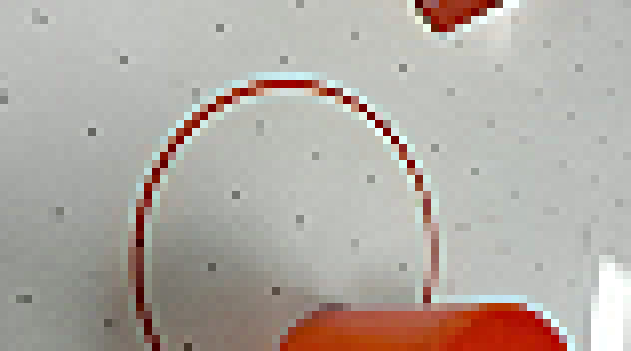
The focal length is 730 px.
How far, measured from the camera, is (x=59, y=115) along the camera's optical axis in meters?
0.222

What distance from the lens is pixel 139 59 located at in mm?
235

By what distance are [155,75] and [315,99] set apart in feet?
0.198

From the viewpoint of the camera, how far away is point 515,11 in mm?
332

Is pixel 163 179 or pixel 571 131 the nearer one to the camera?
pixel 163 179

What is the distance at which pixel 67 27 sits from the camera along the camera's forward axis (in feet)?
0.736

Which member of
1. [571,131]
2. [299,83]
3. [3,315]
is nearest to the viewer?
[3,315]

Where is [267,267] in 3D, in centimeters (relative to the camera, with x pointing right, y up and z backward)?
(-1.6, -3.2, -25.5)

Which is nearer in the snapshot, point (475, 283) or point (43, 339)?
point (43, 339)

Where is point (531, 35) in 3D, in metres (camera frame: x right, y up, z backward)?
(0.103, 0.067, -0.337)

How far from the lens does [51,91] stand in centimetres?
22.1

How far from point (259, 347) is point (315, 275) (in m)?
0.033

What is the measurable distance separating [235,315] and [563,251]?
17.1 cm

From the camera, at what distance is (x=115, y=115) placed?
230mm

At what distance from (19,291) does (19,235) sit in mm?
16

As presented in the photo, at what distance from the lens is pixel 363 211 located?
0.278 m

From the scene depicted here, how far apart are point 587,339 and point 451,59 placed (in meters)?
0.153

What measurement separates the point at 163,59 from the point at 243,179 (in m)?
0.048

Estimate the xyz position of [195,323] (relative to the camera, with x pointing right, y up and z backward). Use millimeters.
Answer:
(-38, -48, -239)

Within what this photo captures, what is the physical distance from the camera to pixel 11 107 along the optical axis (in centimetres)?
21.5

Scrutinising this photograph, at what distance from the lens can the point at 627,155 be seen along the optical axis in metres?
0.372

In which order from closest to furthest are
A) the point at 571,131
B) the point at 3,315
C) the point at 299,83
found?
1. the point at 3,315
2. the point at 299,83
3. the point at 571,131

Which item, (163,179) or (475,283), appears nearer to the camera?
(163,179)
